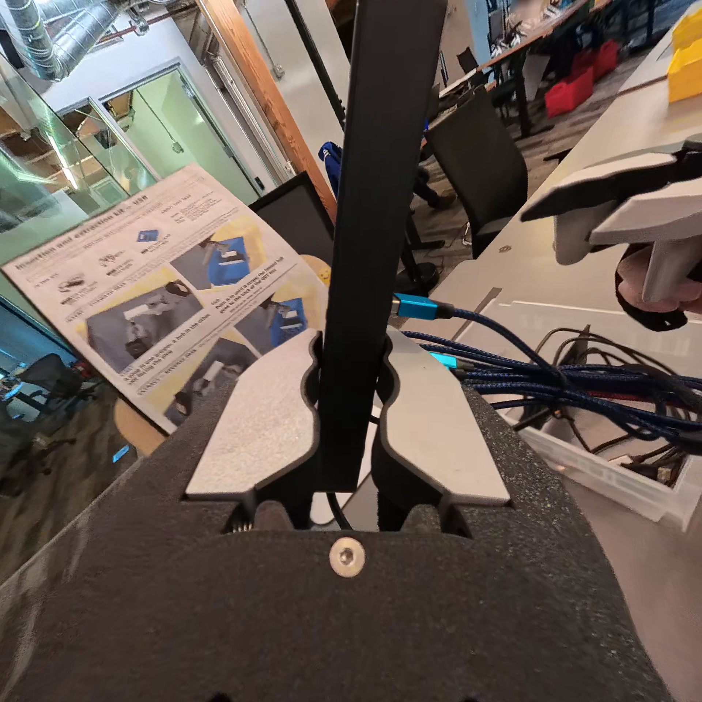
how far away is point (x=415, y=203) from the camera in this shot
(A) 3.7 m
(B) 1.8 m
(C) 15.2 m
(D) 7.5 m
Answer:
(A) 3.7 m
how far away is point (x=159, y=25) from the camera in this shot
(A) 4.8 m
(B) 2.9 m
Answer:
(B) 2.9 m
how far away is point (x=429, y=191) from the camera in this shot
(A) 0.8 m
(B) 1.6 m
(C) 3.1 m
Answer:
(C) 3.1 m
